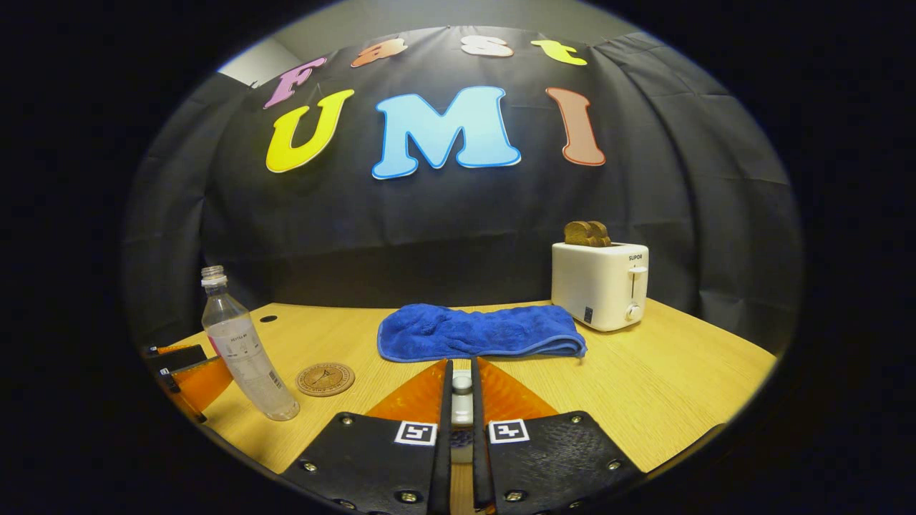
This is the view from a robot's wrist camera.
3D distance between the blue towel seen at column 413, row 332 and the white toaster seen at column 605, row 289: 312 mm
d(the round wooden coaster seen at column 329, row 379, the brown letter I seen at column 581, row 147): 816 mm
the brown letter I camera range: 521 mm
